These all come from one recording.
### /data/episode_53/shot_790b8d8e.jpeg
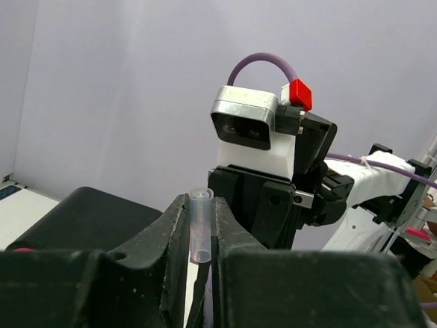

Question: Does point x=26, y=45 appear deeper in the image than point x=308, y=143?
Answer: yes

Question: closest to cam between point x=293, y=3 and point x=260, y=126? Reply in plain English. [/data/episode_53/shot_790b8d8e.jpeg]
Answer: Point x=260, y=126 is closer.

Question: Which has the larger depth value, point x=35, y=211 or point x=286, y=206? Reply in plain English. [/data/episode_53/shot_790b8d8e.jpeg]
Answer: That would be point x=35, y=211.

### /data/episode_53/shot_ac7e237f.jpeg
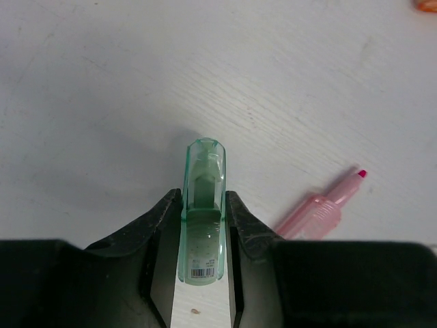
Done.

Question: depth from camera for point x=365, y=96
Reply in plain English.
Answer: Roughly 16.9 cm.

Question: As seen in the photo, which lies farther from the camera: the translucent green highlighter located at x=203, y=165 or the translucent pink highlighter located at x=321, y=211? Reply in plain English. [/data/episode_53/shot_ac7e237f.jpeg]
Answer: The farther one is the translucent pink highlighter.

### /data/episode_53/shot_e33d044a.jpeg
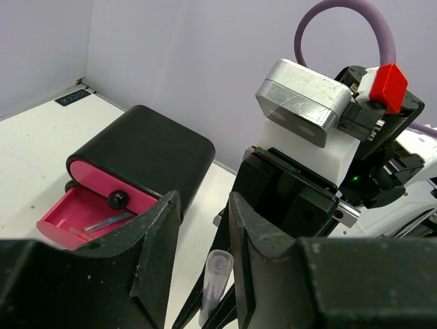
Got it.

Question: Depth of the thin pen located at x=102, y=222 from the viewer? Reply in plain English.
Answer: Its depth is about 43.8 cm.

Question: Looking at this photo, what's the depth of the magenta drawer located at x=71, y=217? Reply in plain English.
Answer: The depth is 42.9 cm.

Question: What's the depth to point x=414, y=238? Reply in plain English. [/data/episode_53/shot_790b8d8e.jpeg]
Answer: Looks like 146.2 cm.

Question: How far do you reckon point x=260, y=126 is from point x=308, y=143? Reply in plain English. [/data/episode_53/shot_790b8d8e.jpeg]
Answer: The distance is about 10.2 cm.

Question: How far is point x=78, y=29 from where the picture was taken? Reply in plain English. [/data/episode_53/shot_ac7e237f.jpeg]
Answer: Roughly 13.1 cm.

